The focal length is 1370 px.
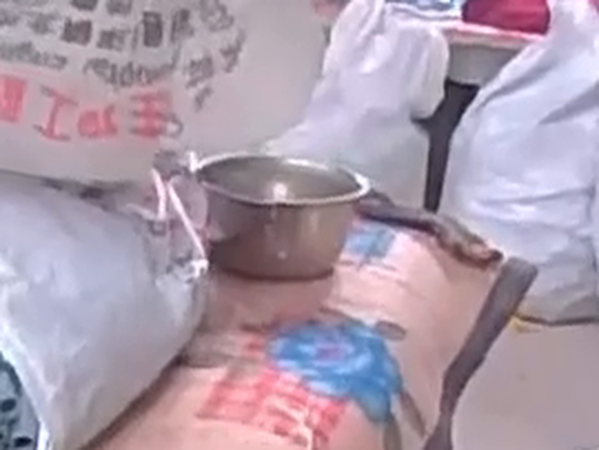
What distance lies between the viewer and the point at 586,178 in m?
2.473

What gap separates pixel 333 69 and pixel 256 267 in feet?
4.789

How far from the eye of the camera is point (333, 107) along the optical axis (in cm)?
239.6

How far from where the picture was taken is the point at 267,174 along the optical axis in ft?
3.408

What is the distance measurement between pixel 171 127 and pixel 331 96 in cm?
159.8

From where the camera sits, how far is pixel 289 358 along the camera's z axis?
80.9 cm

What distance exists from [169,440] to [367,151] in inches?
71.51

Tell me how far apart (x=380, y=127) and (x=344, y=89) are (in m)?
0.115

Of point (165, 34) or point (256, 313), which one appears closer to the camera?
point (165, 34)

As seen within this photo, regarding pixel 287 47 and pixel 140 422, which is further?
pixel 287 47

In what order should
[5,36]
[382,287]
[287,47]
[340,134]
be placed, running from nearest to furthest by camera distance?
[5,36], [287,47], [382,287], [340,134]

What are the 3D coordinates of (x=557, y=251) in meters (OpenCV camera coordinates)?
(0.463, 0.048, 2.449)

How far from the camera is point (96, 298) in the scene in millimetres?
708

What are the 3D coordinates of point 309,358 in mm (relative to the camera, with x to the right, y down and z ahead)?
(6, 79, 815)

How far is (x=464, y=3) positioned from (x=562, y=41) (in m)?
0.362

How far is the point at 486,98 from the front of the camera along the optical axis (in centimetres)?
251.1

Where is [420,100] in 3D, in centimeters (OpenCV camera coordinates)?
(22.2, -22.8, 251.7)

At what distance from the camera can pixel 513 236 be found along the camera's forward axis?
7.931ft

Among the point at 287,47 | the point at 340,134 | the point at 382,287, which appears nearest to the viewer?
the point at 287,47

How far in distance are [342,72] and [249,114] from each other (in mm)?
1570

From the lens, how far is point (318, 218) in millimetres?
938

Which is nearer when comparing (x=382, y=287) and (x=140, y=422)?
(x=140, y=422)

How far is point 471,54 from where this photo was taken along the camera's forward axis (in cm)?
254.8
